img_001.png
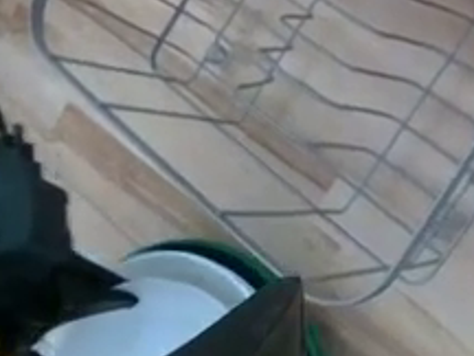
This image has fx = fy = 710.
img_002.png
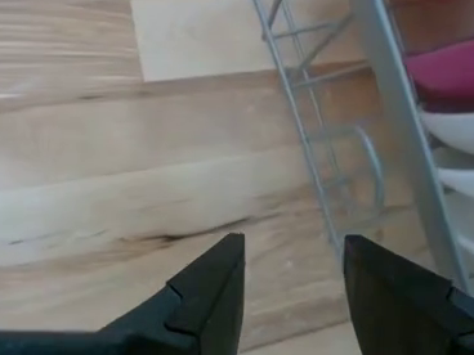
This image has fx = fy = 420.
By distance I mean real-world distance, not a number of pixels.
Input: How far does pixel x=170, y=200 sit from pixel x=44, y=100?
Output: It's about 0.08 metres.
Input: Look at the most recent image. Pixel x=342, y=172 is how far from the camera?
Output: Depth: 0.24 metres.
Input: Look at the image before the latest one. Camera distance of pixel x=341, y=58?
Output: The camera is 0.52 metres from pixel x=341, y=58.
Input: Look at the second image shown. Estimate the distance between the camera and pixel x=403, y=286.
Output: It's about 0.07 metres away.
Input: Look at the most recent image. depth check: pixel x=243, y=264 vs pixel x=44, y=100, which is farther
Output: I think pixel x=44, y=100.
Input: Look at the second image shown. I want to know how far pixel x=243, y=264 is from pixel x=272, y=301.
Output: 0.14 metres or so.
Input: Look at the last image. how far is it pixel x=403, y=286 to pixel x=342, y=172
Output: It's about 0.18 metres.
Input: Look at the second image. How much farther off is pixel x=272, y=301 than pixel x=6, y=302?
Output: Approximately 0.03 metres.
